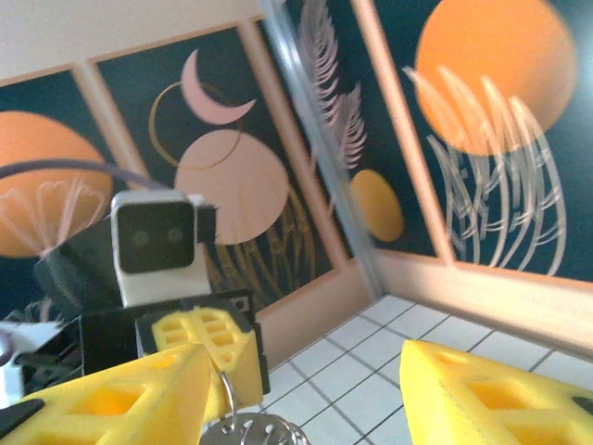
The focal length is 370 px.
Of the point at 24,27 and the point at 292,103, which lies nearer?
the point at 24,27

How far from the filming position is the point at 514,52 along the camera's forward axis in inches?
17.56

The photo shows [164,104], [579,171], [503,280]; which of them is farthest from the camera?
[164,104]

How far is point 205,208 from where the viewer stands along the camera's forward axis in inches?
8.46

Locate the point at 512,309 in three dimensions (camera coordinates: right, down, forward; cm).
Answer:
(37.1, 14.2, 62.1)

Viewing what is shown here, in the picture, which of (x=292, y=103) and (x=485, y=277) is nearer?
(x=485, y=277)

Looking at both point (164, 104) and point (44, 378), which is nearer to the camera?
point (44, 378)

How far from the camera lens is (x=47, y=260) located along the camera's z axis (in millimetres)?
252

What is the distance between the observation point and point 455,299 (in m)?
0.74

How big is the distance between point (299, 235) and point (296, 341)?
0.835 feet

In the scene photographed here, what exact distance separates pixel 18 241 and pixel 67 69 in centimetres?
33.0

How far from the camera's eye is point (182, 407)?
0.08 meters

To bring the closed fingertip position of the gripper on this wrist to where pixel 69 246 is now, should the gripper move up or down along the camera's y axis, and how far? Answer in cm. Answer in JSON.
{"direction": "up", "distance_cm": 2.1}

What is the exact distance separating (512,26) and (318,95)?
1.547 feet

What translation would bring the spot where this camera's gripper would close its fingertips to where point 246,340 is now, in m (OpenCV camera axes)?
(-0.025, 0.018, 0.075)

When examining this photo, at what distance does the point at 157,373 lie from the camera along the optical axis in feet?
0.24

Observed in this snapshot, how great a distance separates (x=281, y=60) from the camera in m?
0.85

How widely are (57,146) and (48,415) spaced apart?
2.490 ft

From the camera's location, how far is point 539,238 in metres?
0.53

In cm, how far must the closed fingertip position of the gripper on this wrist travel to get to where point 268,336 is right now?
80.1

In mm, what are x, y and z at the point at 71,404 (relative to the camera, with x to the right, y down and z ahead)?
(-40, 31, 64)

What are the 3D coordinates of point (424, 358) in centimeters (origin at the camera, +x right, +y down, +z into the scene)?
(2.7, 2.8, 7.8)

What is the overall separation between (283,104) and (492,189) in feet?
1.64

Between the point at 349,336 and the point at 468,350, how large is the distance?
0.848 feet

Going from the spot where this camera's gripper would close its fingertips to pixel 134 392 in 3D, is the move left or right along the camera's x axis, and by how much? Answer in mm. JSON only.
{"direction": "left", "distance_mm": 33}

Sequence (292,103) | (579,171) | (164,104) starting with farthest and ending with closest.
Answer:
(292,103) > (164,104) > (579,171)

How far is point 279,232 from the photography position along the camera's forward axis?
2.853 feet
